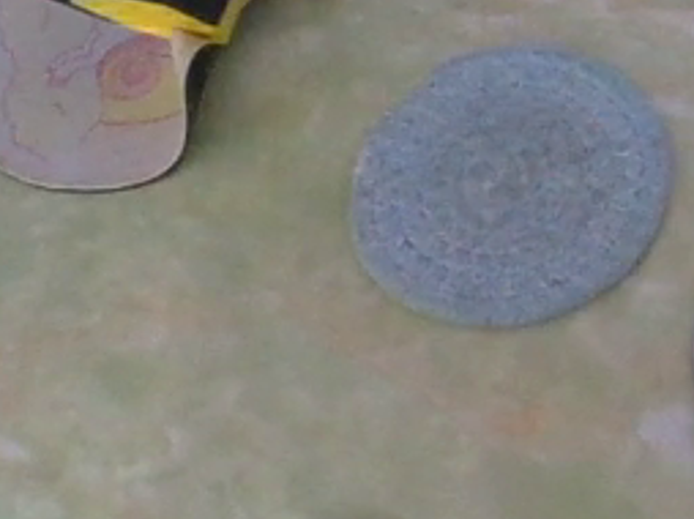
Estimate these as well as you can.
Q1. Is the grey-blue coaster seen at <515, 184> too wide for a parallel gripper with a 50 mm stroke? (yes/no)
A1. Yes

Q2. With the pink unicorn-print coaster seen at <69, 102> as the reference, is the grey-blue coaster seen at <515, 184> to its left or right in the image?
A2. right

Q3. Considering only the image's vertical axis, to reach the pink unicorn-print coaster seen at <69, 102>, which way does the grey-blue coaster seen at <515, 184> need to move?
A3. up

